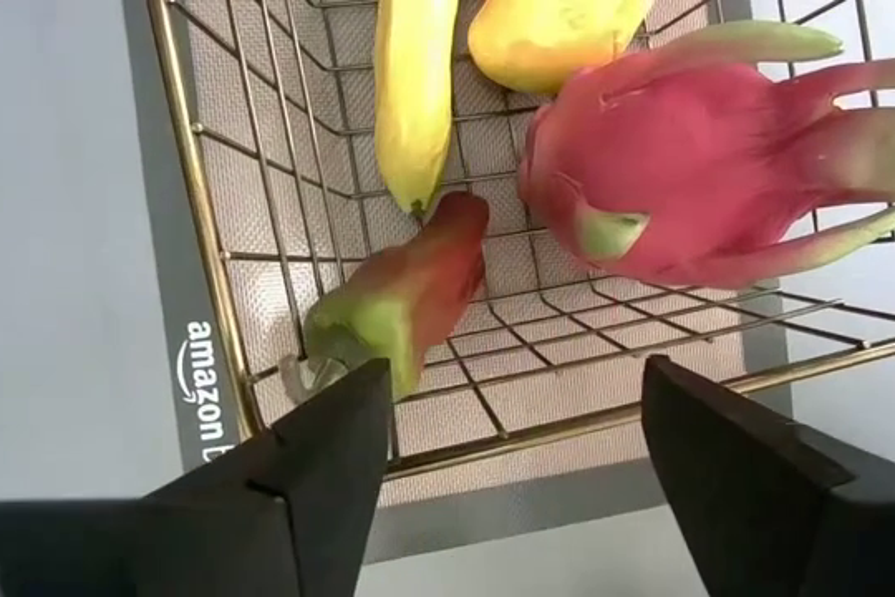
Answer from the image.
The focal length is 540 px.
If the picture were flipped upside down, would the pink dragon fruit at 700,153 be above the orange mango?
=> Yes.
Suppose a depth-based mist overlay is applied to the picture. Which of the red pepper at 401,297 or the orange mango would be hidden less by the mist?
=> The red pepper.
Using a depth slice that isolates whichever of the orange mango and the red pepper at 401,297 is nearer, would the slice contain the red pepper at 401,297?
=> Yes.
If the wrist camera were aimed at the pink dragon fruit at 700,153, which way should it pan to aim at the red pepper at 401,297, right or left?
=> Left.
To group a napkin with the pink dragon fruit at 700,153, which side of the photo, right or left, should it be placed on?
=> Right.
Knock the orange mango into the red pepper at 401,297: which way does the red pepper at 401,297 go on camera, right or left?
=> Left.
